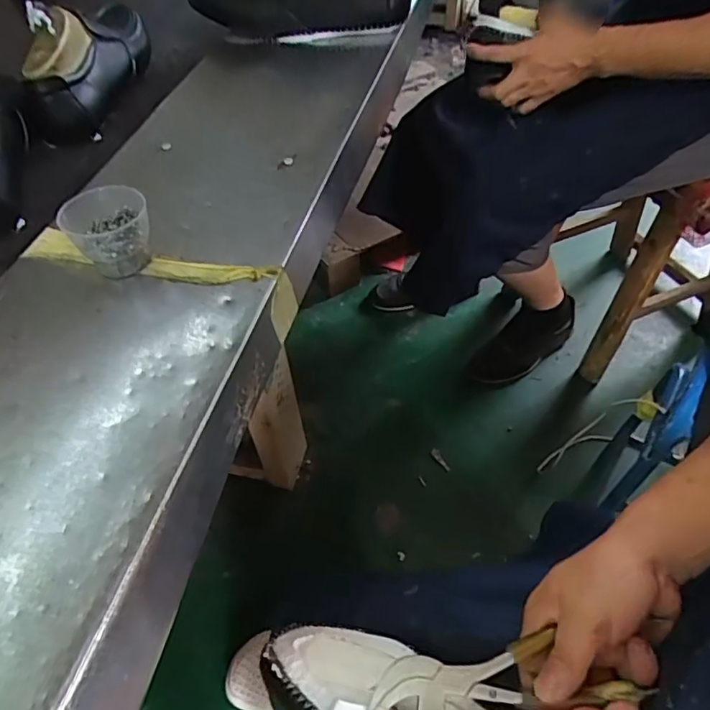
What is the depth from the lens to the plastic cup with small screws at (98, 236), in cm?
44.2
